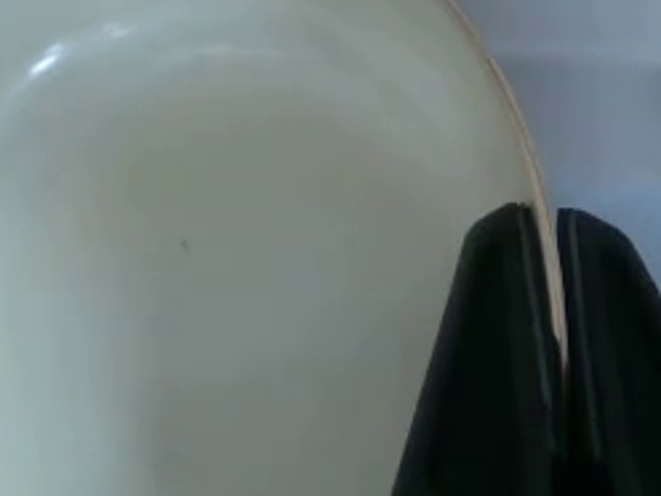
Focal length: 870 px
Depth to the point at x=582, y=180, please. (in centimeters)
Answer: 76.7 cm.
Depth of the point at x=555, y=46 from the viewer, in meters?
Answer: 0.484 m.
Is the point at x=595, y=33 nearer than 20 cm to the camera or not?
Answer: No.
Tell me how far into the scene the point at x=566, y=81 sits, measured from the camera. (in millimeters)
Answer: 746 mm.
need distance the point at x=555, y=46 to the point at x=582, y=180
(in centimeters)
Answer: 30.5 cm.
